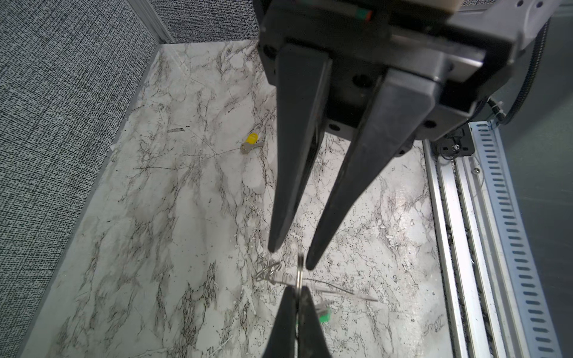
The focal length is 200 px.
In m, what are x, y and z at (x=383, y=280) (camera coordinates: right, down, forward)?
(0.143, 0.147, 0.325)

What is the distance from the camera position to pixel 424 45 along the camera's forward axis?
70 mm

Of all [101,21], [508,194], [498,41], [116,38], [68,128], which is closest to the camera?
[498,41]

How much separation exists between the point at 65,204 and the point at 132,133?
19.7cm

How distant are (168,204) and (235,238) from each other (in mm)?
168

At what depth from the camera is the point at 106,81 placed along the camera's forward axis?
0.50m

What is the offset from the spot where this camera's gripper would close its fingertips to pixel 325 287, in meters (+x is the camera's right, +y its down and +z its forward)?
(0.050, 0.109, 0.237)

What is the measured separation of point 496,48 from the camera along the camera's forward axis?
6.9cm

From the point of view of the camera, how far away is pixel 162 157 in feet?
1.51

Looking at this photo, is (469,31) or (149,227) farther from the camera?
(149,227)

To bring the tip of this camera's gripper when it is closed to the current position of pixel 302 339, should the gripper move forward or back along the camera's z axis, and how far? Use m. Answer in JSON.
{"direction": "back", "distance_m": 0.031}

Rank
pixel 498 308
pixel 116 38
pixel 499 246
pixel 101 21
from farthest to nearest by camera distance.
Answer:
pixel 116 38, pixel 101 21, pixel 499 246, pixel 498 308

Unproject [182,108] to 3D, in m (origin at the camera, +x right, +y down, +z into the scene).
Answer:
(-0.286, -0.180, 0.506)

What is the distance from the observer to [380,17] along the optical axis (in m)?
0.07

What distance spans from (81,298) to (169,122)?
0.37 metres

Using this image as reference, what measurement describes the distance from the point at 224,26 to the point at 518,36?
2.426ft

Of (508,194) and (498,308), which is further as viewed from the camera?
(508,194)

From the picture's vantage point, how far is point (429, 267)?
0.32m

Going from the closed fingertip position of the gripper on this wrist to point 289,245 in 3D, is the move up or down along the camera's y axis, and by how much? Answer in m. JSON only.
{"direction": "down", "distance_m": 0.053}

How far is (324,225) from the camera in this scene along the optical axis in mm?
84

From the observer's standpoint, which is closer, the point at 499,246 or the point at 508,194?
the point at 499,246

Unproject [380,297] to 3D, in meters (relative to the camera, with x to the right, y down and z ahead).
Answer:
(0.134, 0.168, 0.317)

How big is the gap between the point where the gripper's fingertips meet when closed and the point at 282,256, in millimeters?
271

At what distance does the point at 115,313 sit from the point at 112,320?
0.034 feet

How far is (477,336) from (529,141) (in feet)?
1.14

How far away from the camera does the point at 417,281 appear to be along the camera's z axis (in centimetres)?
31.9

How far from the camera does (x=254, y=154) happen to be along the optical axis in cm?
43.5
